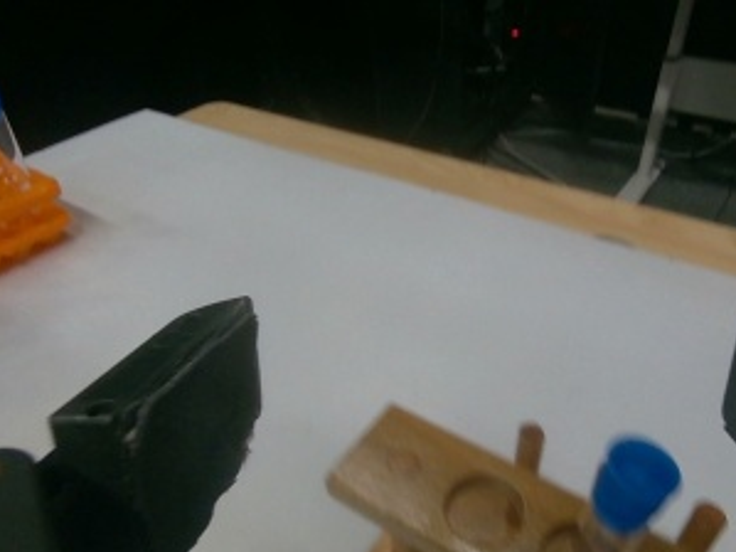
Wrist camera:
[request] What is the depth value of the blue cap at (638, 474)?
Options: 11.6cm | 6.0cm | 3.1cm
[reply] 11.6cm
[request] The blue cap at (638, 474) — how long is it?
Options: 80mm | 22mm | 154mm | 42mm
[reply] 22mm
